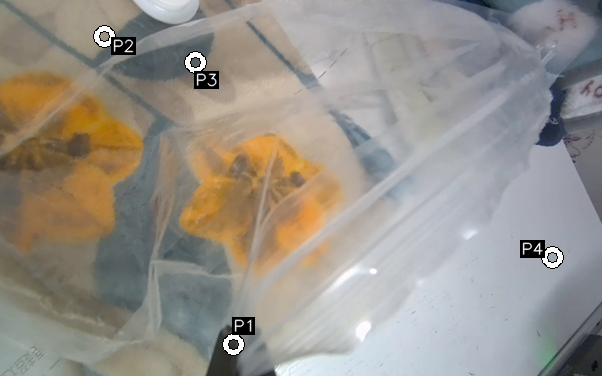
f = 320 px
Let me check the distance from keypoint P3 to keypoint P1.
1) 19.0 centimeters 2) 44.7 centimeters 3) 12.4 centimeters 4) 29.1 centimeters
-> 1
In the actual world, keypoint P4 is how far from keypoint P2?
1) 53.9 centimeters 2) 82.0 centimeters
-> 1
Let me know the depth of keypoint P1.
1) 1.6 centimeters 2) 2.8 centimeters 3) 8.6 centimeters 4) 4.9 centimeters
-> 3
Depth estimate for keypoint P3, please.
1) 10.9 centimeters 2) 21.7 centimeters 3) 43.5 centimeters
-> 2
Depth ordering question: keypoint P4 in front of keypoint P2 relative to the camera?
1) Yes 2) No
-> 2
